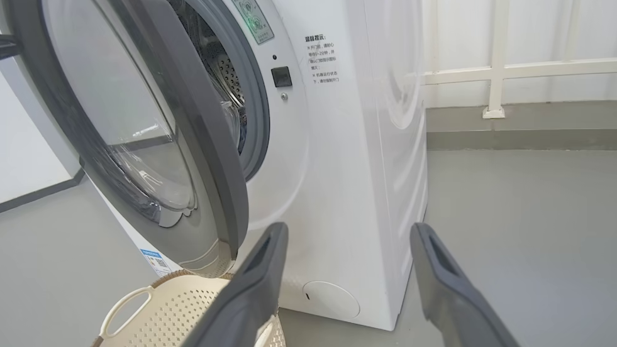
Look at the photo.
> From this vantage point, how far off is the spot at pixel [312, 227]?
around 43.6 cm
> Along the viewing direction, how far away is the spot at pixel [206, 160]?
around 25.1 cm
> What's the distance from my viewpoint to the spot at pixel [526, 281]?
around 51.9 cm
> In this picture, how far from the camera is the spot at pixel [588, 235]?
around 56.3 cm
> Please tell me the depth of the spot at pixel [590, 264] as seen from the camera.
around 50.7 cm
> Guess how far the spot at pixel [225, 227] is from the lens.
around 29.6 cm
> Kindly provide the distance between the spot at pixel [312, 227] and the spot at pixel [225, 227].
around 16.5 cm
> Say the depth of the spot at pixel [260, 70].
around 36.4 cm
